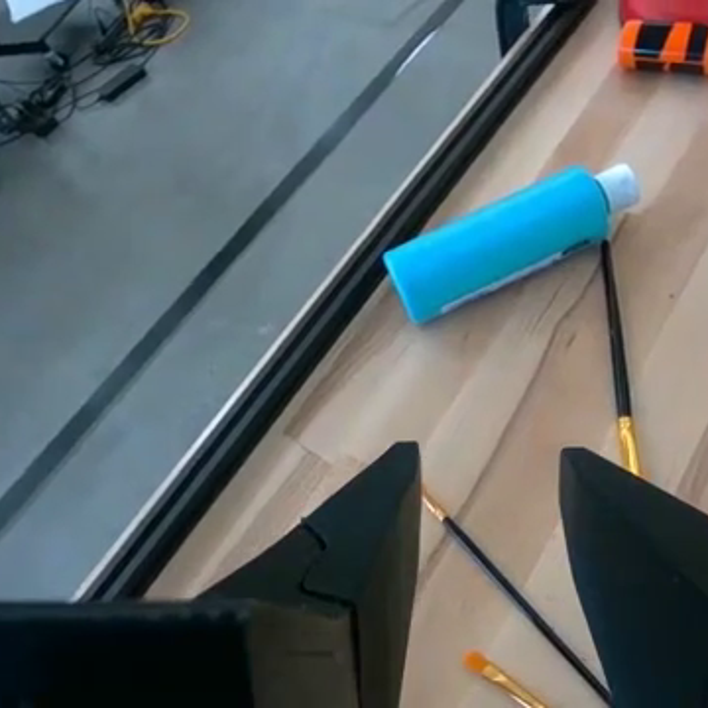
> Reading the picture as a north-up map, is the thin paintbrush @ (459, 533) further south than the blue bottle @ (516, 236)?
Yes
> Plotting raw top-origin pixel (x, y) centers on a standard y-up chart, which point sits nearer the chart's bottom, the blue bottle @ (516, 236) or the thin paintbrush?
The blue bottle
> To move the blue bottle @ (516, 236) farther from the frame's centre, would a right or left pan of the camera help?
Left
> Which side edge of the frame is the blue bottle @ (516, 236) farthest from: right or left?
Left
